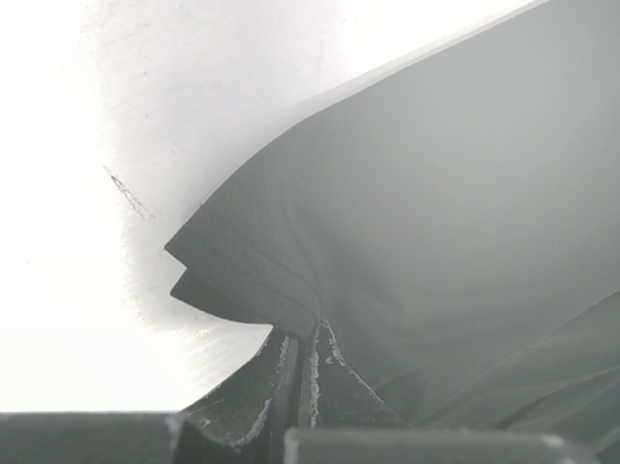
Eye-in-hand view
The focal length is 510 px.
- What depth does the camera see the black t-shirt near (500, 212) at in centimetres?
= 15.4
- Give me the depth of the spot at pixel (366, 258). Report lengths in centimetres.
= 14.9
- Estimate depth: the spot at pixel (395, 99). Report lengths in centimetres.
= 13.1
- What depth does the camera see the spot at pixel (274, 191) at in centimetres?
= 13.0
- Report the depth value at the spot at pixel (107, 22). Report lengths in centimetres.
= 10.7
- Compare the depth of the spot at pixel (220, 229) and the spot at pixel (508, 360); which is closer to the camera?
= spot at pixel (220, 229)
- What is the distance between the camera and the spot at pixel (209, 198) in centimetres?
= 12.9
